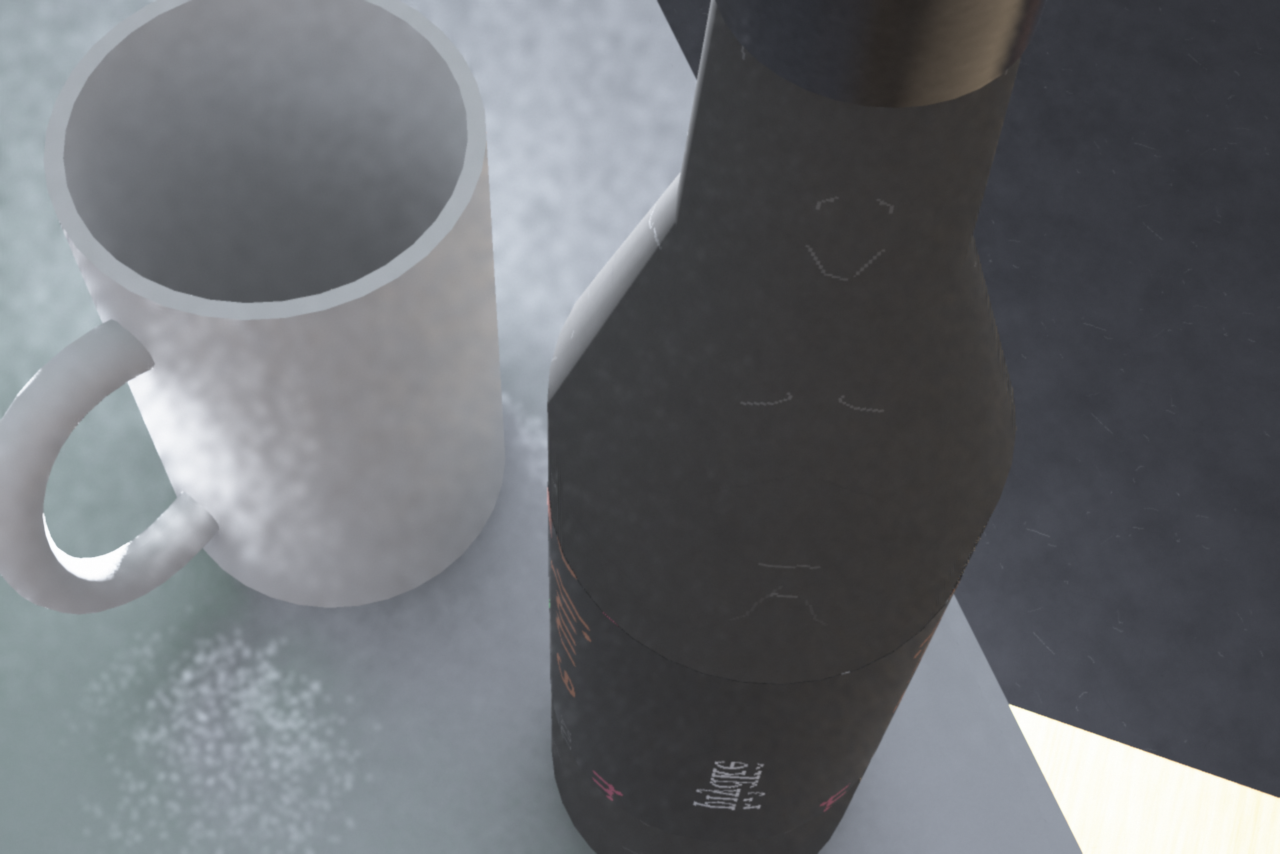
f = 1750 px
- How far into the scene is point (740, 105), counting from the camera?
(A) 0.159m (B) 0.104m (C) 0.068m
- A
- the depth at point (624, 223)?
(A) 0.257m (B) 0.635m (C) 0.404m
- C
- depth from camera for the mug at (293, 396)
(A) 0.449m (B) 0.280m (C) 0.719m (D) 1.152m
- B
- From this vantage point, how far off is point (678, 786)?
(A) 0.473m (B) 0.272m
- B
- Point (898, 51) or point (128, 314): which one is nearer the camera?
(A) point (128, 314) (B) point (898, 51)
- B
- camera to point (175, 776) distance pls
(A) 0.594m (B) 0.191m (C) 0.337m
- C
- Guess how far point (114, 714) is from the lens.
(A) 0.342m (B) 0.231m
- A
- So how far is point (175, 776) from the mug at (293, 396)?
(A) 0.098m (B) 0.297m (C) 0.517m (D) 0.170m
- A
